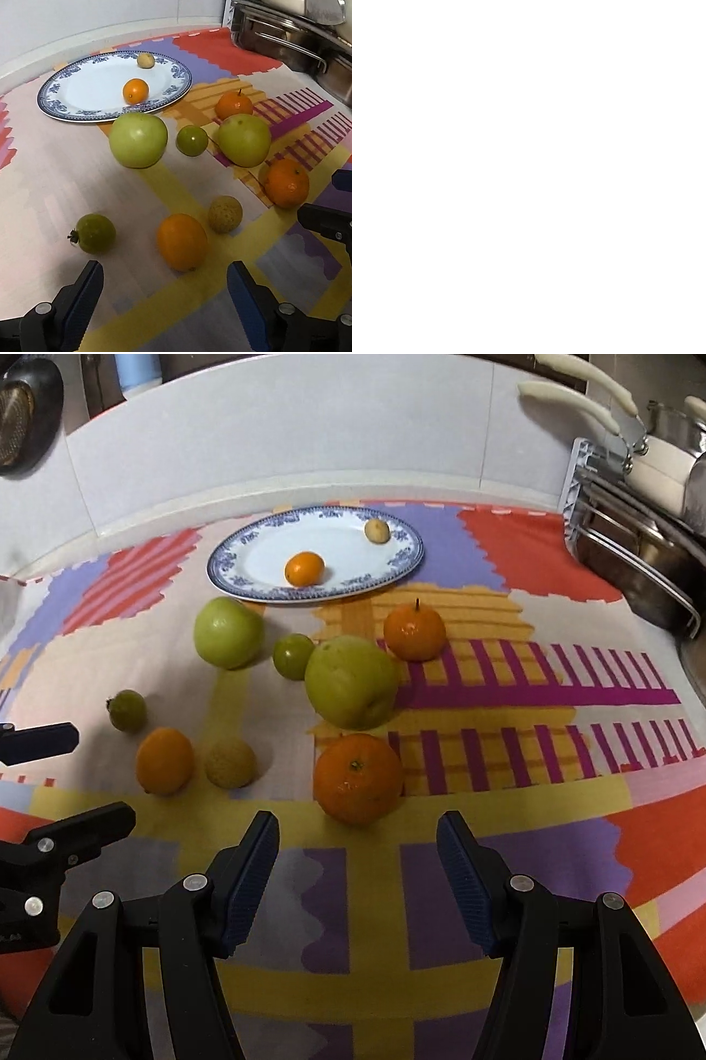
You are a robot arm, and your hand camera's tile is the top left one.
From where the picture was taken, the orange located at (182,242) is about 14 cm away.
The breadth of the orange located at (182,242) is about 3 cm.
